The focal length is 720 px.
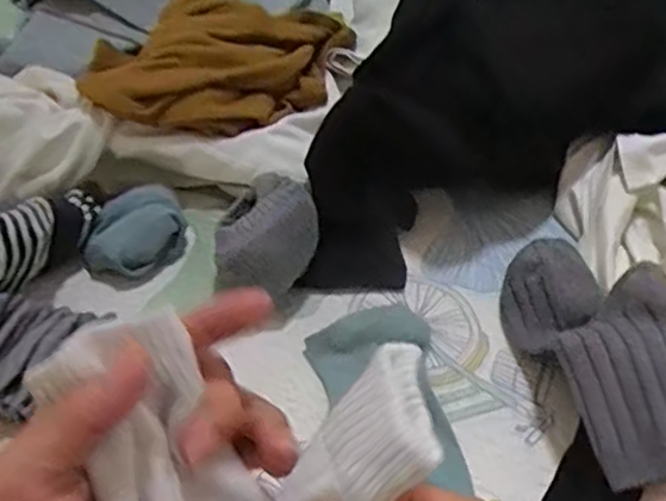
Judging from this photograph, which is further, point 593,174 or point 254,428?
point 593,174

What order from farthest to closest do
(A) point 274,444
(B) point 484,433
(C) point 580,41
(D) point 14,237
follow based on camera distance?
(C) point 580,41
(D) point 14,237
(B) point 484,433
(A) point 274,444

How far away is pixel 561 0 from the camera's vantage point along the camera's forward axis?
2.046 ft

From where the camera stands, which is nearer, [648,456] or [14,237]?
[648,456]

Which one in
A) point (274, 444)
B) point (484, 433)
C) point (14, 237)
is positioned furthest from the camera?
point (14, 237)

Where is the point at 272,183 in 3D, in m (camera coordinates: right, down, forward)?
(-0.049, -0.054, 0.585)

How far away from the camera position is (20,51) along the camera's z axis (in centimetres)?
74.6

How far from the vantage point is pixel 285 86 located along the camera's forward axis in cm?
67.5

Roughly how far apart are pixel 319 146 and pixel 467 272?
0.537 feet

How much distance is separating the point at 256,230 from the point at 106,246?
13.8cm

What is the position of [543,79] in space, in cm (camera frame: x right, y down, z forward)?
(18.7, -15.2, 63.4)

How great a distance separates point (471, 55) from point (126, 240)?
337 mm

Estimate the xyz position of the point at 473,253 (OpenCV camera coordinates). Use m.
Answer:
(0.121, 0.003, 0.616)

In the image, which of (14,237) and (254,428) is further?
(14,237)

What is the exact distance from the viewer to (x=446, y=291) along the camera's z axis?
58.6 cm

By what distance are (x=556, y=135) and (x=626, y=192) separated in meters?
0.088

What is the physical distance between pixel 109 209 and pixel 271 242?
16.2 centimetres

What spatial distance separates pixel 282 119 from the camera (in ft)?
2.176

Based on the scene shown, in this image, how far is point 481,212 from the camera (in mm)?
633

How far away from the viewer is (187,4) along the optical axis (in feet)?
2.296

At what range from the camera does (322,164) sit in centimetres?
60.8

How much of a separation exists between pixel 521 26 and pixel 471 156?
11.9 cm

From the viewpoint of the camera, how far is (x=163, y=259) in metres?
0.631
